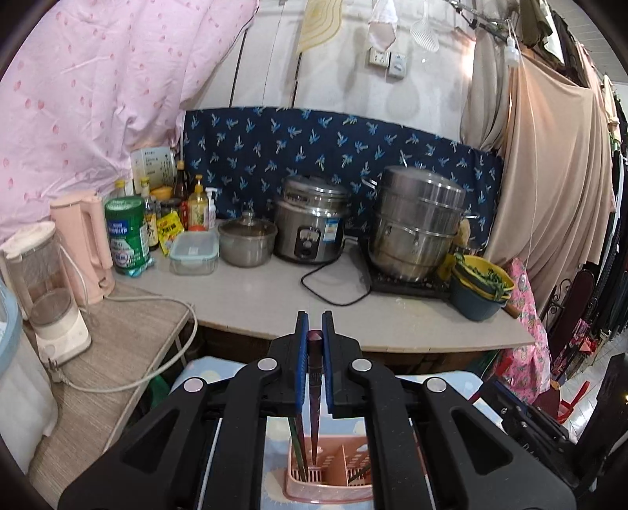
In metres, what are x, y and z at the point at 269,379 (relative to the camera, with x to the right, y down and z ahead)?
(-0.015, 0.042, 0.072)

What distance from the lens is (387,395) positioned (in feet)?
0.201

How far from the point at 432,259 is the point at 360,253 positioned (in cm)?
33.9

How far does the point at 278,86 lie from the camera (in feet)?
2.800

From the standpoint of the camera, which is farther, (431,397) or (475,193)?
(475,193)

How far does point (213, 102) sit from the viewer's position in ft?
2.857

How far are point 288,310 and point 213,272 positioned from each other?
0.846 feet

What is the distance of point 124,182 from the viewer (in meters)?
0.577

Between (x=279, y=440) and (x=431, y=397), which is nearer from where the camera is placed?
(x=431, y=397)

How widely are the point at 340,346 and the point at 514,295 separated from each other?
41.19 inches

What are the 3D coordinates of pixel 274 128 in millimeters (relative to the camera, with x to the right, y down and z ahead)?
(-158, -489, 842)

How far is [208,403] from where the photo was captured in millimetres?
61

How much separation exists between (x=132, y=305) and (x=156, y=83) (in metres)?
0.719

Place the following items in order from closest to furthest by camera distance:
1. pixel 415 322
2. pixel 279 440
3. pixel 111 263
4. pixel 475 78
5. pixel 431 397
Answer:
pixel 431 397 → pixel 279 440 → pixel 111 263 → pixel 415 322 → pixel 475 78

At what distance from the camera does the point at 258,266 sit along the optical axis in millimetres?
734

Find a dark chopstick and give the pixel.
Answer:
(315,392)

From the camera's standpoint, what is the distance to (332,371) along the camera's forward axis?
0.252 feet

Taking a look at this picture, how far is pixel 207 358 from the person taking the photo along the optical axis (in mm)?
431
